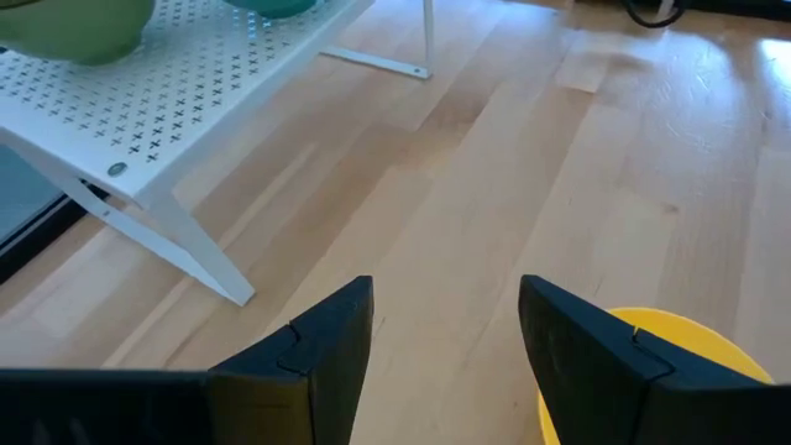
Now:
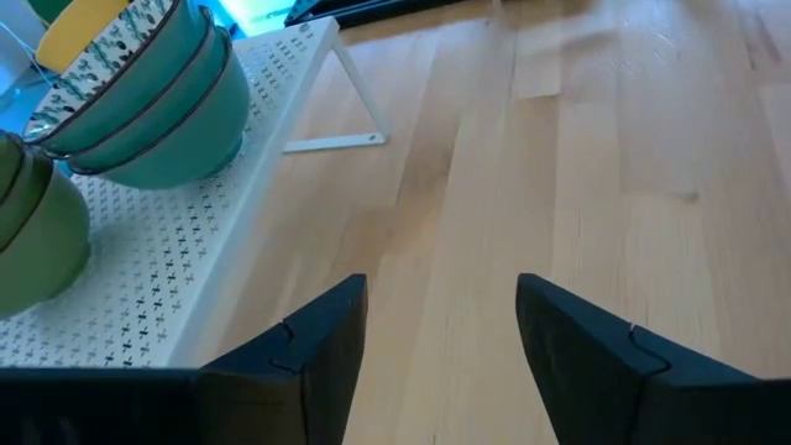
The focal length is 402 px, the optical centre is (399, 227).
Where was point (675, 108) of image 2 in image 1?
[687, 137]
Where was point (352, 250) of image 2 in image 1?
[364, 153]
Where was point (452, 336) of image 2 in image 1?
[430, 247]
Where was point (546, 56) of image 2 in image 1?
[596, 59]
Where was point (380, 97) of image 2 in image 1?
[434, 39]
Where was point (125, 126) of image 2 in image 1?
out of view
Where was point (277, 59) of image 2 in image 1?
out of view
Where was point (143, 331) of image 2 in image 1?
[180, 113]
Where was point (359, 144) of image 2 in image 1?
[403, 71]
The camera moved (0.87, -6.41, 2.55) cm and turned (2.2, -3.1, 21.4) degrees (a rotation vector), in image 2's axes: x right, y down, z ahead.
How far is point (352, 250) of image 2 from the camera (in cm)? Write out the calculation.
In image 1: (364, 153)
Lens distortion: small
Corrected for the turn = (364, 153) rotated by (-2.2, 3.1, -21.4) degrees = (364, 182)
Parallax in y = 182 − 250 = -68 px
Pixels from centre = 182 − 227 = -45 px
Depth = (focal length × move down − pixels from centre × move ahead) / parallax = (402 × (-6.41) − (-45) × 2.55) / (-68) = (-2576.82 − (-114.75)) / (-68) = -2462.07 / (-68) = 36.2 cm
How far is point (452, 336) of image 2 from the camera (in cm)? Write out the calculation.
In image 1: (430, 247)
Lens distortion: small
Corrected for the turn = (430, 247) rotated by (-2.2, 3.1, -21.4) degrees = (460, 245)
Parallax in y = 245 − 336 = -91 px
Pixels from centre = 245 − 227 = 18 px
Depth = (focal length × move down − pixels from centre × move ahead) / parallax = (402 × (-6.41) − 18 × 2.55) / (-91) = (-2576.82 − 45.9) / (-91) = -2622.72 / (-91) = 28.8 cm
